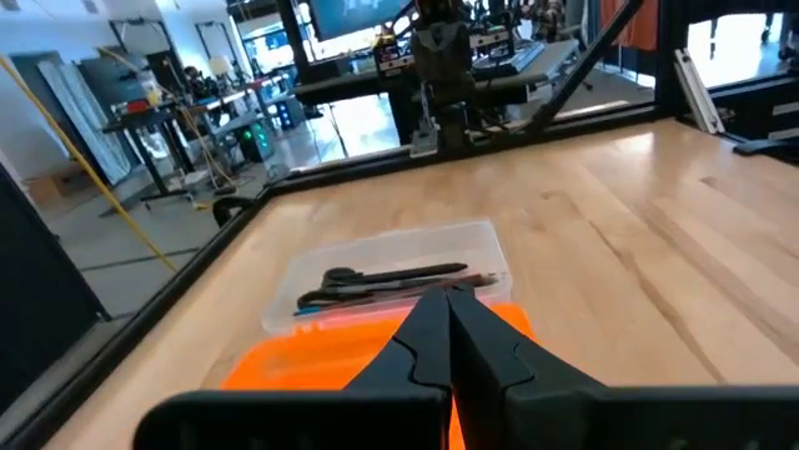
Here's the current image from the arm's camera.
range to the box seen at column 412, row 250 (cm): 44.3
